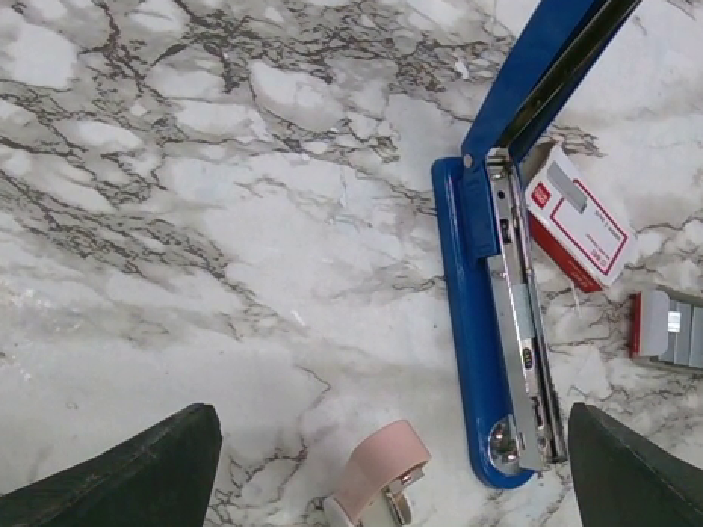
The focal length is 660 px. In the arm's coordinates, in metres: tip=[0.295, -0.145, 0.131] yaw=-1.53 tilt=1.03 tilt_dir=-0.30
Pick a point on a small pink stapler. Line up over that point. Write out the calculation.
Small pink stapler: pixel (371, 479)
Spot straight below the gripper: (251, 404)
Gap right in the picture ≈ 0.023 m
Gap up in the picture ≈ -0.023 m
Picture right, in the arm's axes = (cos(yaw), sin(yaw)) = (cos(-1.53), sin(-1.53)) = (0.041, -0.999)
Picture up, in the arm's axes = (-sin(yaw), cos(yaw)) = (0.999, 0.041)
Move = gap right × picture right + gap up × picture up = 0.023 × (0.041, -0.999) + (-0.023) × (0.999, 0.041) = (-0.022, -0.024) m
Goal = tip + move = (0.295, -0.145) + (-0.022, -0.024) = (0.273, -0.169) m
Length of the move = √((-0.022)² + (-0.024)²) = 0.033 m
Already lined up (within 0.02 m)? 0.033 ≥ 0.02, so no
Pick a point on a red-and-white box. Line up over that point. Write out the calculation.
Red-and-white box: pixel (579, 236)
Spot straight below the gripper: (251, 404)
Gap right in the picture ≈ 0.151 m
Gap up in the picture ≈ 0.078 m
Picture right, in the arm's axes = (cos(yaw), sin(yaw)) = (cos(-1.53), sin(-1.53)) = (0.041, -0.999)
Picture up, in the arm's axes = (-sin(yaw), cos(yaw)) = (0.999, 0.041)
Move = gap right × picture right + gap up × picture up = 0.151 × (0.041, -0.999) + 0.078 × (0.999, 0.041) = (0.084, -0.148) m
Goal = tip + move = (0.295, -0.145) + (0.084, -0.148) = (0.379, -0.293) m
Length of the move = √(0.084² + (-0.148)²) = 0.170 m
Already lined up (within 0.02 m)? 0.170 ≥ 0.02, so no
